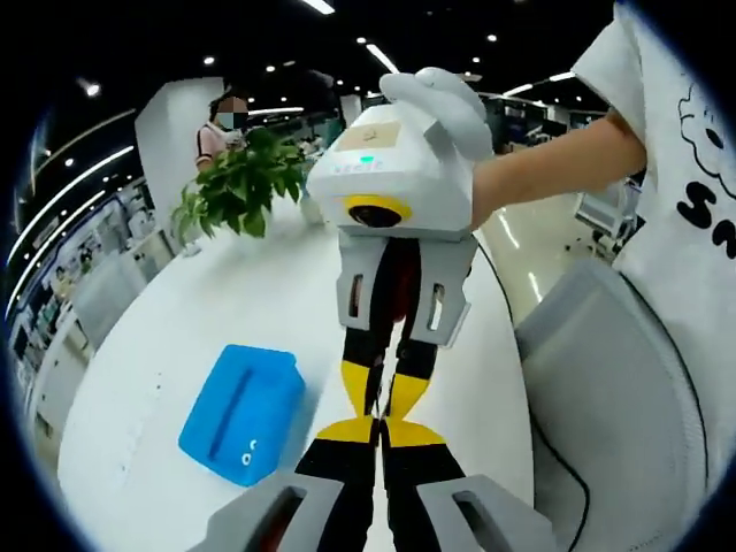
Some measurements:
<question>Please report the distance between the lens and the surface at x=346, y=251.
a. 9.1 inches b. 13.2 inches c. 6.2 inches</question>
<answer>c. 6.2 inches</answer>
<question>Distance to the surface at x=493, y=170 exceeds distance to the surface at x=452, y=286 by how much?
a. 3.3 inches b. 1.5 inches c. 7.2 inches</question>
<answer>b. 1.5 inches</answer>
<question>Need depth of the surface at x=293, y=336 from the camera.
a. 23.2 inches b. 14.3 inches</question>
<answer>b. 14.3 inches</answer>
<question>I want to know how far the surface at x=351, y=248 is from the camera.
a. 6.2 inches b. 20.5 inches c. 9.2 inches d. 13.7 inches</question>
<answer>a. 6.2 inches</answer>
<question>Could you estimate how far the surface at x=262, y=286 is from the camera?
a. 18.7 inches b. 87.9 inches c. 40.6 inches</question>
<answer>a. 18.7 inches</answer>
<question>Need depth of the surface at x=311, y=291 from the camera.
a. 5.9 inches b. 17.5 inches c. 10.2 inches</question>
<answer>b. 17.5 inches</answer>
